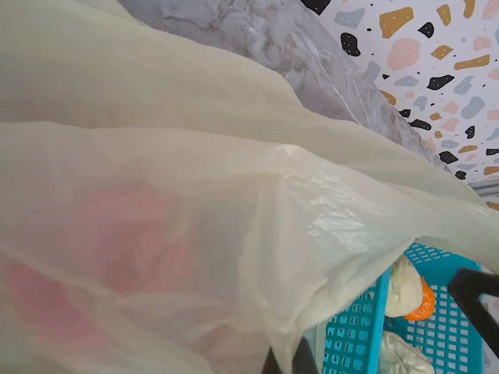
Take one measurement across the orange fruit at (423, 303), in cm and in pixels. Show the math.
Actual span ≈ 4.9 cm
Opposite edges: (416, 321), (430, 287)
Span in the image = sqrt((430 - 416)^2 + (321 - 287)^2) = 37 px
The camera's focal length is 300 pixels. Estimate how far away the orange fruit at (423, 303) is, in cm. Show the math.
Distance from the camera = focal length * actual span / span in the image = 300 * 4.9 / 37 = 39.7 cm
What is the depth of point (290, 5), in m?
0.392
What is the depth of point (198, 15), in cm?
29.0
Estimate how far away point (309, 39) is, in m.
0.412
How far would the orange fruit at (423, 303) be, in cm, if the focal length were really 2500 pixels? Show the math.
Distance from the camera = focal length * actual span / span in the image = 2500 * 4.9 / 37 = 331.1 cm
